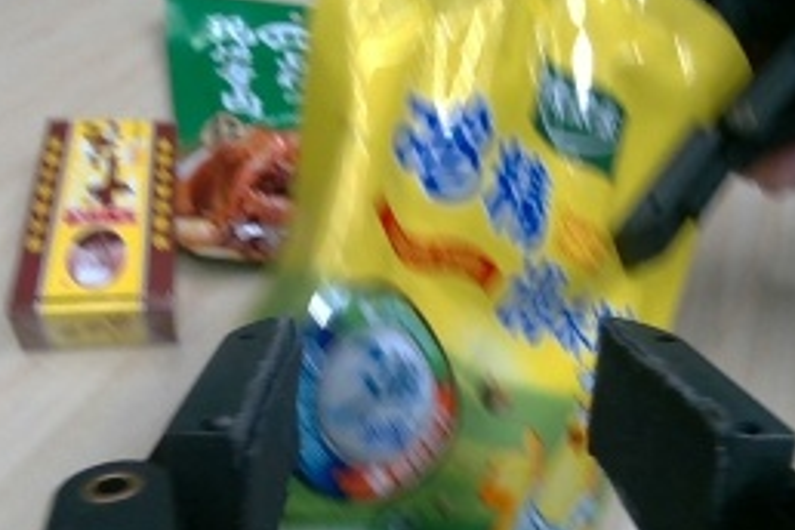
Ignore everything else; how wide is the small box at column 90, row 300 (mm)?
57 mm
